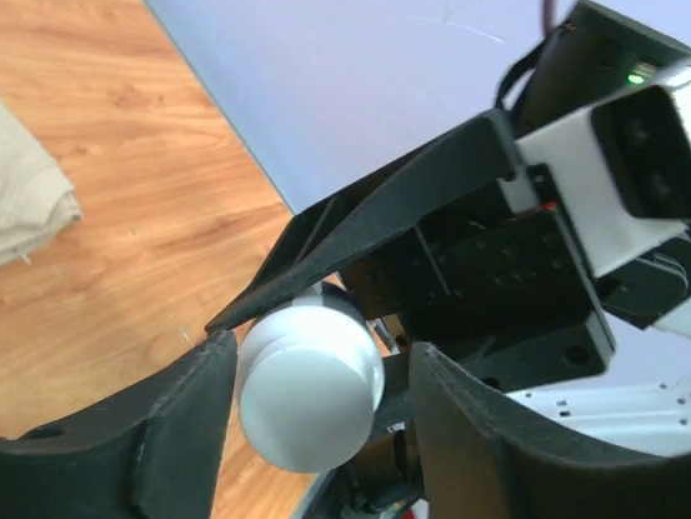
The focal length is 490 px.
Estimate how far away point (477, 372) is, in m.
0.179
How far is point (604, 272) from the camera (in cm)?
18.1
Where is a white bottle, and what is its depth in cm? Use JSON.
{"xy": [309, 378], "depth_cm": 13.3}
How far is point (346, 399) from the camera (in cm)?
13.4
